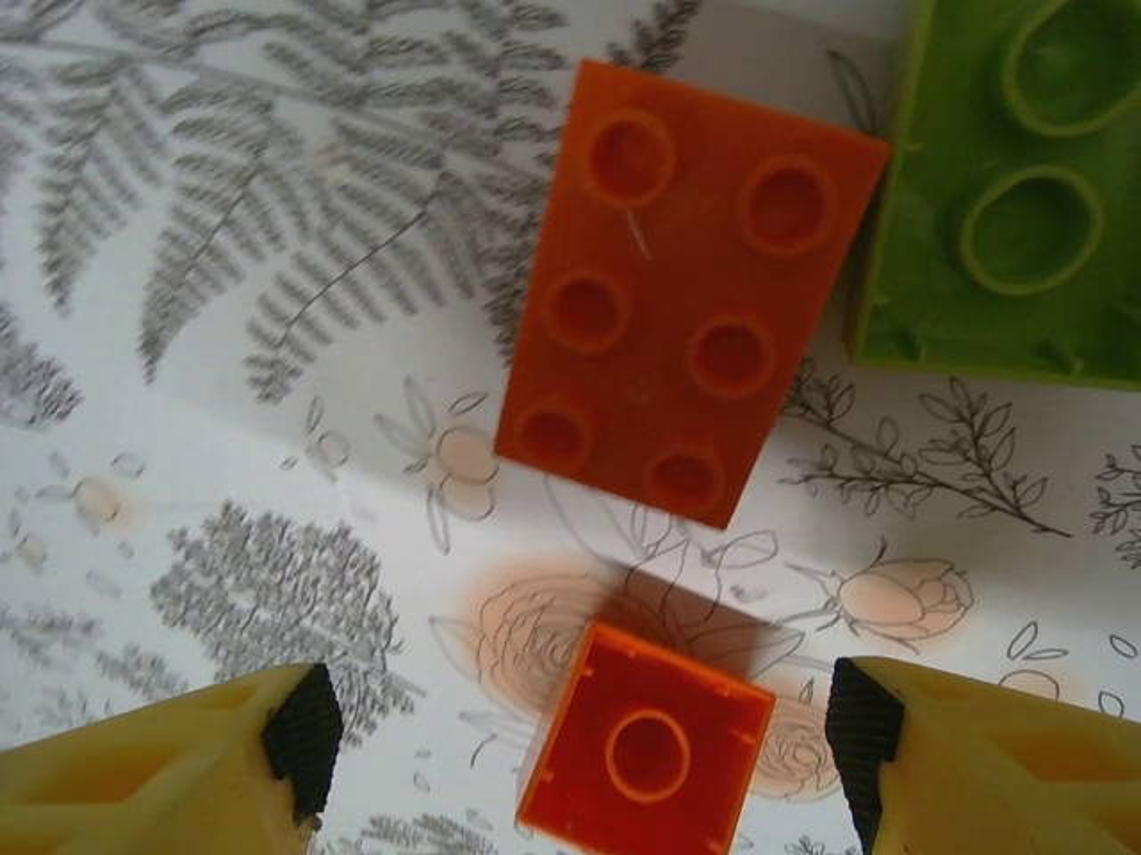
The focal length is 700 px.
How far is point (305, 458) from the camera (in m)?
0.121
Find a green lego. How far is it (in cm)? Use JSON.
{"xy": [1004, 248], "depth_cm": 7.5}
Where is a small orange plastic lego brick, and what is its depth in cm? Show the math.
Location: (648, 757)
Endpoints: (555, 721), (744, 795)
Size in pixels = √((744 − 555)² + (795 − 721)²) = 203 px
Actual size ≈ 3.1 cm
Distance from the camera = focal length × actual size / size in pixels = 700 × 3.1 / 203 = 10.7 cm
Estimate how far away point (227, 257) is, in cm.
10.7
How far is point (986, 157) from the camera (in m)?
0.071
